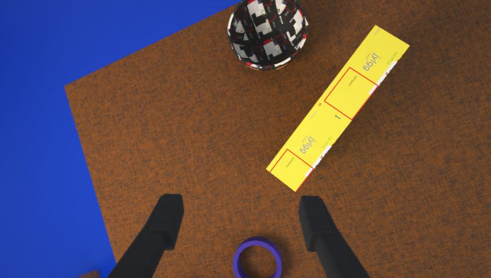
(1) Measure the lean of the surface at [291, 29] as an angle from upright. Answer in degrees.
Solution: 43
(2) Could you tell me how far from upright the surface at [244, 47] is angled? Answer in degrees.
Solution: 39
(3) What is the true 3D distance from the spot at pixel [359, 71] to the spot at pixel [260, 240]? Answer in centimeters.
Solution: 34.1
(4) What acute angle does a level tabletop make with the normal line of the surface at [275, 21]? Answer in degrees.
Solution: 46
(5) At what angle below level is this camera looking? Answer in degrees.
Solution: 80
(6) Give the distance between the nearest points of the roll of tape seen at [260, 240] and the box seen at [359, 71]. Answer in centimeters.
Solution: 13.1
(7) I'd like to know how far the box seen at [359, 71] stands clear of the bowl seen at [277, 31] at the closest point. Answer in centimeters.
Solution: 7.9
